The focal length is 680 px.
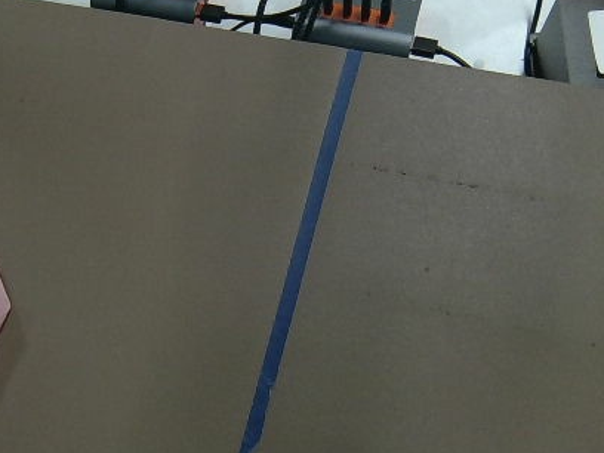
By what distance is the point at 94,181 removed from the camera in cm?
44.6

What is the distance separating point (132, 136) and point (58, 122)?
2.14 inches

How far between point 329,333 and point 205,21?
306 millimetres

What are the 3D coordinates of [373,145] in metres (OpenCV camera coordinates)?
(0.045, -0.051, 0.442)

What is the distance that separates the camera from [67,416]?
0.401 m

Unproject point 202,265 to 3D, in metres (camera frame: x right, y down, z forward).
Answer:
(-0.063, 0.025, 0.424)

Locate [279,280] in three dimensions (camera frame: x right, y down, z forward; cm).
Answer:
(-1.4, 3.3, 41.9)

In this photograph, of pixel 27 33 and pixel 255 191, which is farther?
pixel 27 33

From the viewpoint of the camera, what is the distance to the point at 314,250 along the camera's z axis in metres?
0.423

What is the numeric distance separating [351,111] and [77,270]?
20.3cm

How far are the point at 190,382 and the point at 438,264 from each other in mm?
165

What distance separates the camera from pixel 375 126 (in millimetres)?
445

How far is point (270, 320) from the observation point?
412 millimetres

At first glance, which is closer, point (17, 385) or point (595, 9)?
point (17, 385)

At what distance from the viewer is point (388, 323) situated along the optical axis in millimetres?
407

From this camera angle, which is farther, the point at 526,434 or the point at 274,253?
the point at 274,253

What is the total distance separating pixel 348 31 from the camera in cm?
54.4

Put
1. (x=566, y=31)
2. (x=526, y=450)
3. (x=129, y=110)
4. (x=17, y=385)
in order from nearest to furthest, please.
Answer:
(x=526, y=450) < (x=17, y=385) < (x=129, y=110) < (x=566, y=31)

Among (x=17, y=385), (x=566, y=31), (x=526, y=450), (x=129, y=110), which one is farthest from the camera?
(x=566, y=31)

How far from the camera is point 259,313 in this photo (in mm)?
413

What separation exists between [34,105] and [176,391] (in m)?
0.222

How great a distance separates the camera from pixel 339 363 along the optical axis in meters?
0.402

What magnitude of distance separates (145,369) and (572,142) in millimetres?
295
